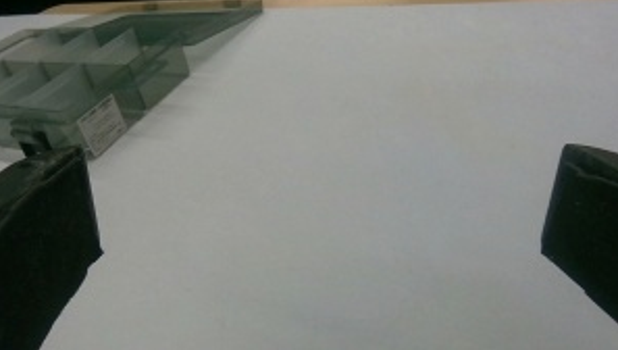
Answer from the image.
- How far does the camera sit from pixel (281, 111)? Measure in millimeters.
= 309
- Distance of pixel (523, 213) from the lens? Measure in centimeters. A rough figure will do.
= 20
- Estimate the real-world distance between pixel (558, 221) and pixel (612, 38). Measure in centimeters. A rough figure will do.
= 28
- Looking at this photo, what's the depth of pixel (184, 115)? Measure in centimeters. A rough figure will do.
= 33
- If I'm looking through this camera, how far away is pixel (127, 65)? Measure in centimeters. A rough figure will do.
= 31
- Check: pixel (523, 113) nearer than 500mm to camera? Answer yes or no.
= yes
